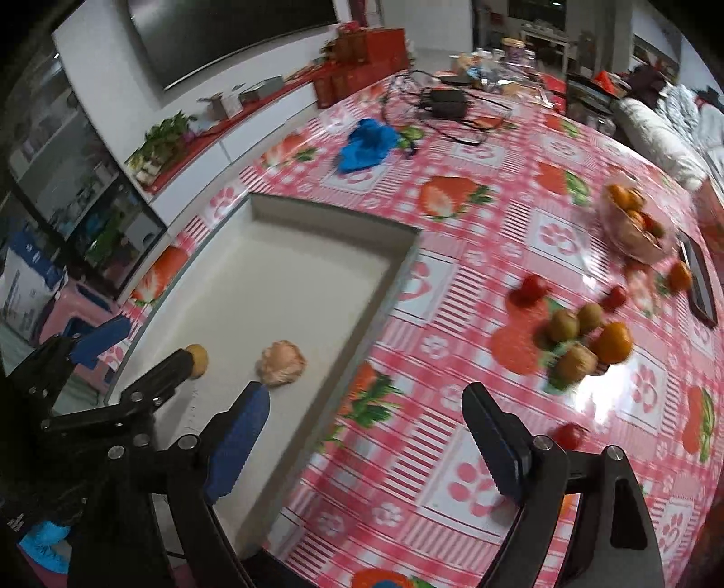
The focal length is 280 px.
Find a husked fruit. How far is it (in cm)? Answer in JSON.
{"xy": [281, 363], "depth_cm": 18.4}
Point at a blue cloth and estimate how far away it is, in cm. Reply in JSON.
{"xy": [369, 143], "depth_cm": 33.2}
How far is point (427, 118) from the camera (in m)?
0.386
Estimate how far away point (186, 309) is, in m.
0.251
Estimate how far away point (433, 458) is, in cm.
16.1
